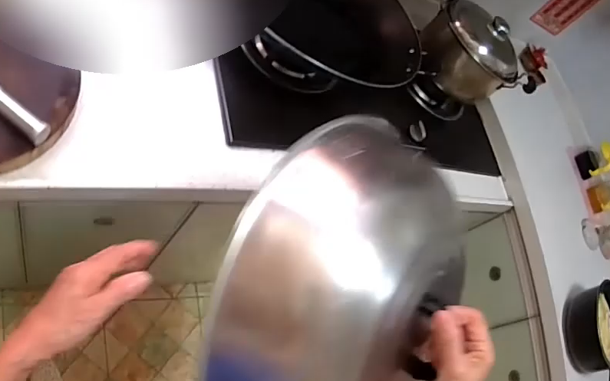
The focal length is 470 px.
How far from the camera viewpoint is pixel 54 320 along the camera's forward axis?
1.055 feet

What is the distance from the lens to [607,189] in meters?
1.337

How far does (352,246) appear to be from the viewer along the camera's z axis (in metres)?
0.401

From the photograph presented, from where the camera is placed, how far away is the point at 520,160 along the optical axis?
1509 mm

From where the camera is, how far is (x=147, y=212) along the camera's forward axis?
0.878 meters
